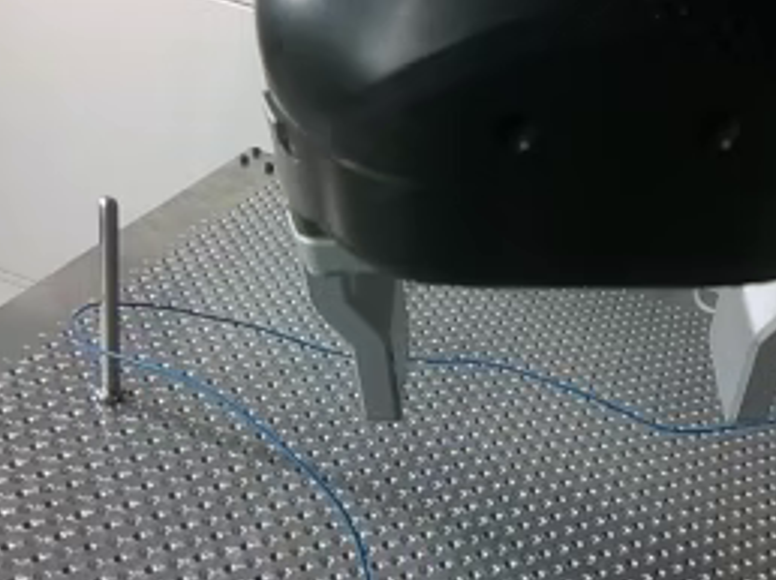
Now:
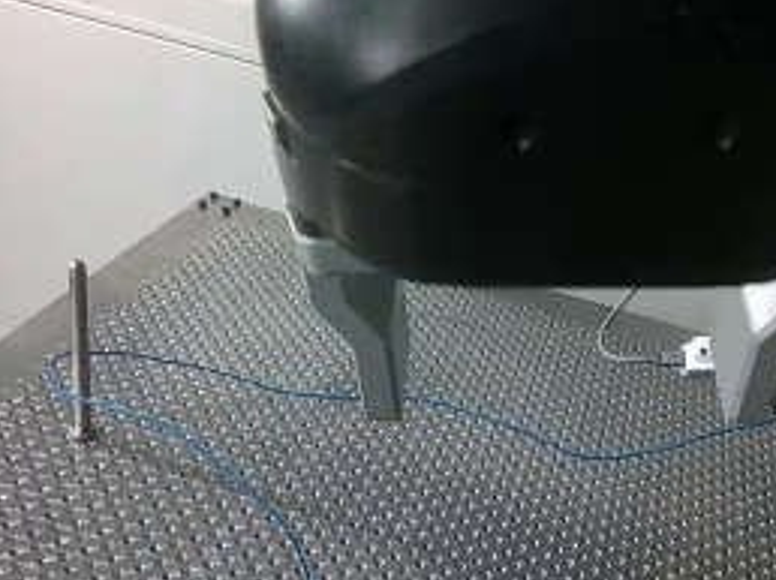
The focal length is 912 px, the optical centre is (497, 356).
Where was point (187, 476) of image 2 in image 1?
[224, 446]
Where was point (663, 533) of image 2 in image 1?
[748, 525]
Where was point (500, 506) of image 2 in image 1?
[569, 492]
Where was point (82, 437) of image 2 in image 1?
[109, 399]
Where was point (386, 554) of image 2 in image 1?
[443, 541]
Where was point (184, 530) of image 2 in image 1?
[220, 506]
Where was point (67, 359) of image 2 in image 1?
[95, 312]
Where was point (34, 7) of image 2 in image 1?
out of view
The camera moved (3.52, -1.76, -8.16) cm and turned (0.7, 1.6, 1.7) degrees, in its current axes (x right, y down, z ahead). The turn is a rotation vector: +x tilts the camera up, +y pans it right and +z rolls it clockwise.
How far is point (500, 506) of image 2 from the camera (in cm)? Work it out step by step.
In image 1: (569, 492)
Lens distortion: small
With the camera's turn undone = (569, 492) rotated by (-0.7, -1.6, -1.7) degrees = (548, 501)
Disparity in x = 548 - 500 = 48 px
Pixels from centre = 548 - 497 = 51 px
Depth = (focal length * move right - pixels from centre * move ahead) / disparity = (912 * 3.52 - 51 * (-8.16)) / 48 = (3210.24 - (-416.16)) / 48 = 3626.4 / 48 = 75.5 cm
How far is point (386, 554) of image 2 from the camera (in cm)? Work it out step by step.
In image 1: (443, 541)
Lens distortion: small
With the camera's turn undone = (443, 541) rotated by (-0.7, -1.6, -1.7) degrees = (423, 555)
Disparity in x = 423 - 386 = 37 px
Pixels from centre = 423 - 497 = -74 px
Depth = (focal length * move right - pixels from centre * move ahead) / disparity = (912 * 3.52 - (-74) * (-8.16)) / 37 = (3210.24 - 603.84) / 37 = 2606.4 / 37 = 70.4 cm
